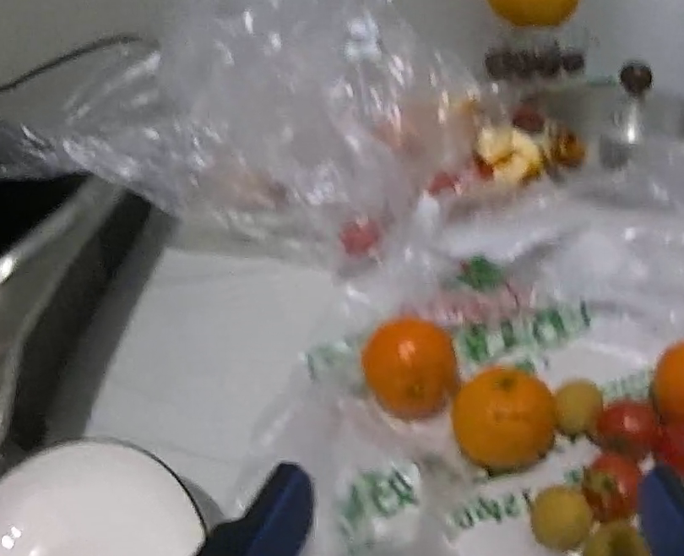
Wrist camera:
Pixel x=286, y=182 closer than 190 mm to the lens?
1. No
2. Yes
1
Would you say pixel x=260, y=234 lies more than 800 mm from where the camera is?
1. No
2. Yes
1
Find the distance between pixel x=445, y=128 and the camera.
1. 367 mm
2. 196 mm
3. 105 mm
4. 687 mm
1
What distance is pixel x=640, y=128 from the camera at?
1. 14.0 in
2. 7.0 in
1
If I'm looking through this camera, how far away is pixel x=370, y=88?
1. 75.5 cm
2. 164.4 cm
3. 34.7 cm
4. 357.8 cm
3
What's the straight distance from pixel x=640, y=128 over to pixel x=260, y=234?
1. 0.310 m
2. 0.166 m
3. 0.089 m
1
